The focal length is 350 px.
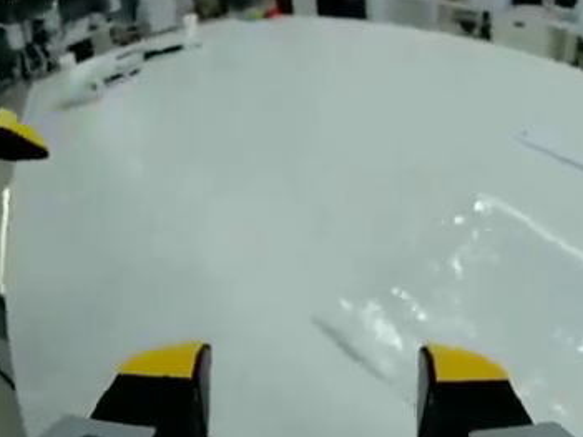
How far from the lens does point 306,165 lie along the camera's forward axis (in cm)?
51.4

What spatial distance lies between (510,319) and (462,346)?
0.150ft

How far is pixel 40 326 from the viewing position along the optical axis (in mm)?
311

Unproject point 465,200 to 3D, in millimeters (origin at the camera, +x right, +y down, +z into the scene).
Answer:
(194, -17, 358)

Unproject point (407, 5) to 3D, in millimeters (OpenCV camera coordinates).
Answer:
(917, -1670, 2302)

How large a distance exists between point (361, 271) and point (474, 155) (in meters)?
0.27

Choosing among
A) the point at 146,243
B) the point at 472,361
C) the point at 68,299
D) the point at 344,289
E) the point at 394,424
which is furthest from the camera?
the point at 146,243

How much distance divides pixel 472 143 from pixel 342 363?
38.9 centimetres

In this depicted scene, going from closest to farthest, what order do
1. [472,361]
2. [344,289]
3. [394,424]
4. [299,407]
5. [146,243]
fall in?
[472,361] → [394,424] → [299,407] → [344,289] → [146,243]

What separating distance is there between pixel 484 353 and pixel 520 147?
0.35 meters

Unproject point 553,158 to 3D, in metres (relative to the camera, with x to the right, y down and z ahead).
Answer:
(0.361, -0.072, 0.381)

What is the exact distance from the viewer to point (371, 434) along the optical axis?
0.608ft

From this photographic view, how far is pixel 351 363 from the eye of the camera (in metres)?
0.23

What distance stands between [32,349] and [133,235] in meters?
0.21

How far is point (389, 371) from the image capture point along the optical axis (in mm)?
221

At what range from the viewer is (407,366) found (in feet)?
0.72

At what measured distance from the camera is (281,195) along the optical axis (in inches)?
17.90

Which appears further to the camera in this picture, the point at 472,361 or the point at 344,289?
the point at 344,289

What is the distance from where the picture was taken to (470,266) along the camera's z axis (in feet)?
0.92

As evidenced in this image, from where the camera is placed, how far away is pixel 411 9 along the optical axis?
7.537 ft

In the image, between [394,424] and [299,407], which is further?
[299,407]

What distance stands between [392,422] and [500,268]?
0.543 ft

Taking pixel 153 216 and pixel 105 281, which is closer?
pixel 105 281
